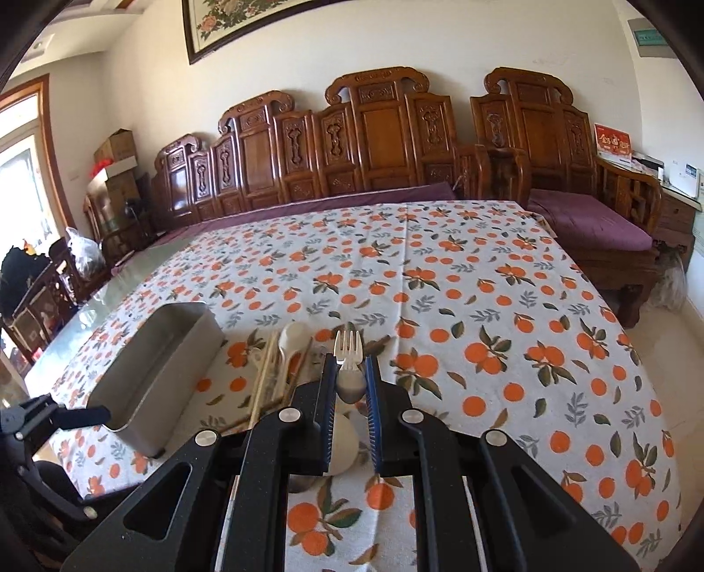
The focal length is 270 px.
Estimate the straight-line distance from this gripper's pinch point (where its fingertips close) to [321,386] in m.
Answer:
0.035

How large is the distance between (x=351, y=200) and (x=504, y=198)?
2.144 feet

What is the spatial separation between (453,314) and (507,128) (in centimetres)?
123.6

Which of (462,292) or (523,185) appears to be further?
(523,185)

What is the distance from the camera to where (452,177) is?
1135 millimetres

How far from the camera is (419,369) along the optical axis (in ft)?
0.817

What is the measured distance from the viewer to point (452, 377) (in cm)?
23.3

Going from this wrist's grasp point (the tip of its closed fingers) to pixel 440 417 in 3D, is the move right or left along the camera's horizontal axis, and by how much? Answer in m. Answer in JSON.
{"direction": "right", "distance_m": 0.074}

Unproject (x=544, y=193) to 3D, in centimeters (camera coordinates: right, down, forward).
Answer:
(84.3, -45.0, 89.0)

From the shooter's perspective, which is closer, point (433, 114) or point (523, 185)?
point (523, 185)

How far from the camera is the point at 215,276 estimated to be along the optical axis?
51.1cm

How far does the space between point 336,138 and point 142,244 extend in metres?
1.513

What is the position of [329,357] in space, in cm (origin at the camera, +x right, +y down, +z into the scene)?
(-0.9, 2.7, 11.9)

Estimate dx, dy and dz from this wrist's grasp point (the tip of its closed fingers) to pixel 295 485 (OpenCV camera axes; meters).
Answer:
(-0.045, 0.111, 0.042)

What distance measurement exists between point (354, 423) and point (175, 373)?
0.643 ft

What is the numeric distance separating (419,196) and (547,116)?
867 mm

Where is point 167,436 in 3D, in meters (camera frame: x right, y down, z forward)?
(-0.194, 0.148, 0.211)

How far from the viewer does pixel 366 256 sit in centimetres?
45.6

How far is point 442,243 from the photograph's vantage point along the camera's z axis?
45.1 centimetres

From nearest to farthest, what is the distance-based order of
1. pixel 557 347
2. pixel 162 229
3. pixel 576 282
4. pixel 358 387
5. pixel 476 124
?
pixel 358 387 → pixel 557 347 → pixel 576 282 → pixel 476 124 → pixel 162 229

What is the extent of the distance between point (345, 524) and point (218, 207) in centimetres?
175.6

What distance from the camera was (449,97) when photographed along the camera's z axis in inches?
38.24

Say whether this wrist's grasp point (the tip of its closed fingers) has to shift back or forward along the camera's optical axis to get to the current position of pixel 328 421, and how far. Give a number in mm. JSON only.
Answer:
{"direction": "back", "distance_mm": 50}

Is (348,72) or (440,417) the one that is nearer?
(440,417)

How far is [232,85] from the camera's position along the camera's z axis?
45.18 inches

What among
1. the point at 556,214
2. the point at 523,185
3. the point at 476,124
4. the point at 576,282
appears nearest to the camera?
the point at 576,282

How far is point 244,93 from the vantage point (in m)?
1.177
